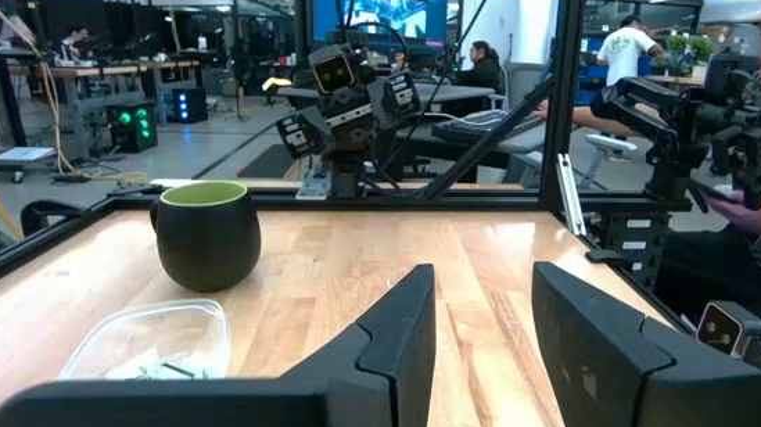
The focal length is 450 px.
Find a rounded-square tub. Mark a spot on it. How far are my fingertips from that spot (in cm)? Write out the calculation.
Where the fingertips would meet: at (480, 277), depth: about 11.0 cm
Rounded-square tub: at (144, 340), depth: about 40.3 cm
Forward = object depth - fingertip depth = 40.3 - 11.0 = 29.3 cm
Right of the fingertips: about -27.7 cm
Down from the fingertips: about 11.0 cm
Total distance = sqrt(forward^2 + right^2 + down^2) = sqrt(29.3^2 + (-27.7)^2 + 11.0^2) = 41.8 cm
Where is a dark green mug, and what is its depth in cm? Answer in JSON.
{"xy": [207, 233], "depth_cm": 45.3}
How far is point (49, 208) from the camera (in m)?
0.630
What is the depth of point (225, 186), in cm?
50.6
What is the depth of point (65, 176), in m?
3.276
